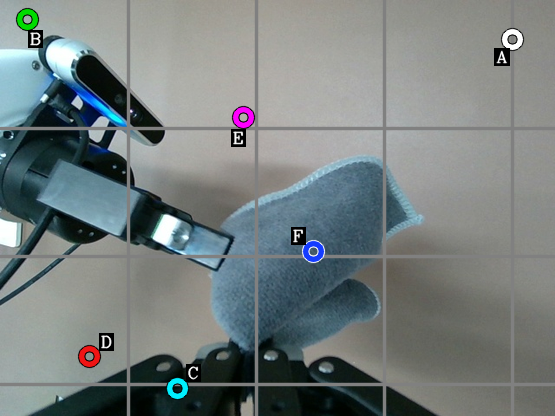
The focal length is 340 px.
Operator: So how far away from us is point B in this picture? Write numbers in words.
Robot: sixty-eight centimetres
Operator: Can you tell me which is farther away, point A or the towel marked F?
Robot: point A
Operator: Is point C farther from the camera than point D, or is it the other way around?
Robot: point D
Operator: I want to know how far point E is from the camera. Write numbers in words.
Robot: fifty centimetres
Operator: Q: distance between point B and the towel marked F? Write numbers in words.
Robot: eighty-six centimetres
